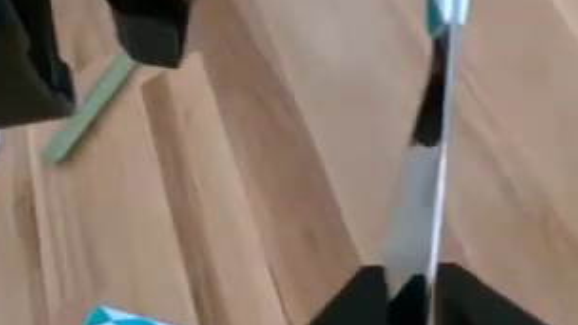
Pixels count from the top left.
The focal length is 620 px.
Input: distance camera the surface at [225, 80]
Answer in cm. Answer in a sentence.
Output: The scene depth at the surface at [225, 80] is 36.3 cm.
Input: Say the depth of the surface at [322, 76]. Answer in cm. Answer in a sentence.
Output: From the lens, the surface at [322, 76] is about 33.3 cm away.
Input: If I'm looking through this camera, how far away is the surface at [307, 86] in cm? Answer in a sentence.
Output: From where the picture was taken, the surface at [307, 86] is about 33.6 cm away.
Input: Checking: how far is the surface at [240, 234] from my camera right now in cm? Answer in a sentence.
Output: The surface at [240, 234] sits 31.7 cm from the camera.
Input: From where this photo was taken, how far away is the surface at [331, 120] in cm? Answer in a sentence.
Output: The estimated depth of the surface at [331, 120] from the camera is 31.9 cm.
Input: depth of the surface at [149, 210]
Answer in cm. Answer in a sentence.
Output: Relative to the camera, the surface at [149, 210] sits at a depth of 35.1 cm.
